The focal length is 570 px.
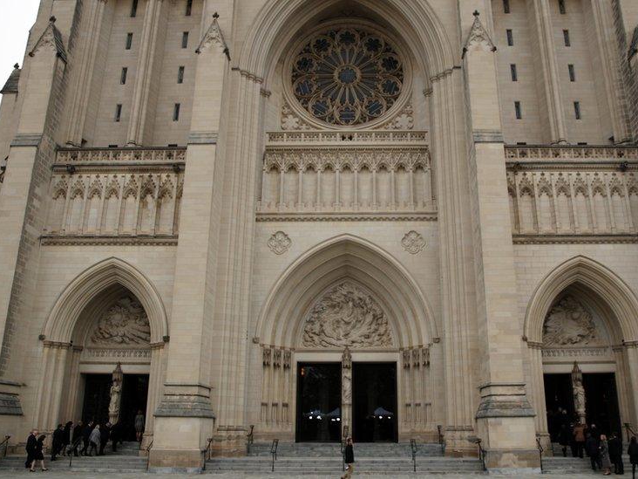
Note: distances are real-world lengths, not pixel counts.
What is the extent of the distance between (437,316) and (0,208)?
47.6ft

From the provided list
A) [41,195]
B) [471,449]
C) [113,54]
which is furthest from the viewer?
[113,54]

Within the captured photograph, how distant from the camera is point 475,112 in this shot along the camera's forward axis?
59.8 ft

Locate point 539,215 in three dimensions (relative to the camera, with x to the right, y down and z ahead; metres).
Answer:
(7.32, -0.81, 18.49)

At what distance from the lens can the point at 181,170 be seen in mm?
19855

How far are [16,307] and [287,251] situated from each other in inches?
336

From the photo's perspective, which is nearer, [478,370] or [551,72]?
[478,370]

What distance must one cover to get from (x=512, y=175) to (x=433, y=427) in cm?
871

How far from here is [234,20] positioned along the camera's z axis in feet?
69.1

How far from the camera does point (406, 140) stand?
21.0 meters

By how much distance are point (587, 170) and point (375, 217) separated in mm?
7359

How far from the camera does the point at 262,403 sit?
1905cm

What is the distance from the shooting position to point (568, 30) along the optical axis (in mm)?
21885

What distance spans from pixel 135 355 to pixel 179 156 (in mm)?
6928

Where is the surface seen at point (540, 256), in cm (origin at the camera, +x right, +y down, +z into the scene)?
(716, 56, 1802)

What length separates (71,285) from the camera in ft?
62.2

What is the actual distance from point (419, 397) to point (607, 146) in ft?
35.0

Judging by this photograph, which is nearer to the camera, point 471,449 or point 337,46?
point 471,449

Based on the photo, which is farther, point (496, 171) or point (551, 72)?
point (551, 72)

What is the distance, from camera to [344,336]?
20.4 meters

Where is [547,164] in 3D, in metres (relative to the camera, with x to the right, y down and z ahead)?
(7.75, -2.54, 18.91)

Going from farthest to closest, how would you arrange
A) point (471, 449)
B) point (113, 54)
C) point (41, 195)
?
1. point (113, 54)
2. point (41, 195)
3. point (471, 449)

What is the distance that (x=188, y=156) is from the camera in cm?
1848
